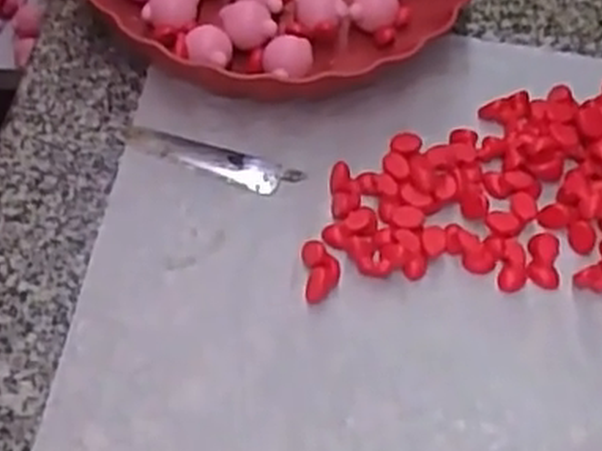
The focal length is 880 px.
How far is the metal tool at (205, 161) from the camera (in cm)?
48.6
